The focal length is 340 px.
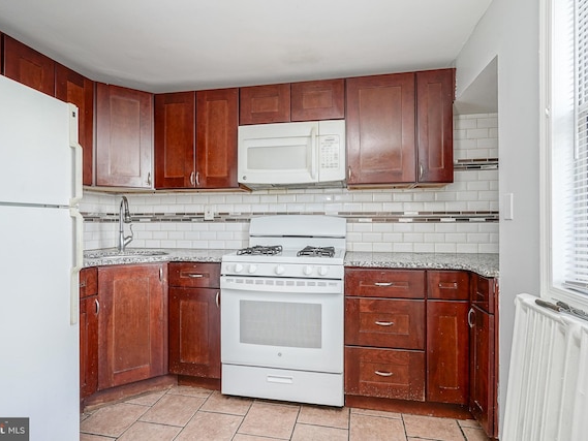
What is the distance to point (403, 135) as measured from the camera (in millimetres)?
2402

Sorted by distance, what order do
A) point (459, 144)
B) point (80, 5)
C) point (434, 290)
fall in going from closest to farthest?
point (80, 5)
point (434, 290)
point (459, 144)

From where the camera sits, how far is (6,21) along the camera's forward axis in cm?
182

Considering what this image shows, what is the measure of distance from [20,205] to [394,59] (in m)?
2.24

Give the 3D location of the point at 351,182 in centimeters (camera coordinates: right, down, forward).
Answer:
(41, -27, 246)

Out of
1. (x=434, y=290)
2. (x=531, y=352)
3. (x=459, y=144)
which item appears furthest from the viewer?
(x=459, y=144)

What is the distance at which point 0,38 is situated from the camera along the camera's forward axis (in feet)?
6.06

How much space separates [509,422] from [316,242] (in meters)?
1.68

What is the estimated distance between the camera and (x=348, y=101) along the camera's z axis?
2.45 meters

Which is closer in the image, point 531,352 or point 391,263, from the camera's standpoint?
point 531,352

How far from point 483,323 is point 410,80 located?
64.0 inches

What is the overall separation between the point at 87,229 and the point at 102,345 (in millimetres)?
1027

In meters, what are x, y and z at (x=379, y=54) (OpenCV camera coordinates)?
(0.55, -1.08, 2.23)

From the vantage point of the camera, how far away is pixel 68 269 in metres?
1.53

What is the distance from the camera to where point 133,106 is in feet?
8.65

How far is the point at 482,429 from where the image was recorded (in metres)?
1.97

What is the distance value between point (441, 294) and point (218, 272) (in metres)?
1.44

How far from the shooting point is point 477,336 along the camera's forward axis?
1.90 meters

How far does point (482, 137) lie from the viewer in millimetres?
2551

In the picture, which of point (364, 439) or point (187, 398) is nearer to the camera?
point (364, 439)

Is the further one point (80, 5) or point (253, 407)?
point (253, 407)

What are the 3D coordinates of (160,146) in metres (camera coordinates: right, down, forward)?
(-1.06, -0.59, 2.72)

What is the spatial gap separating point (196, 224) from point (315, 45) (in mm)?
1731
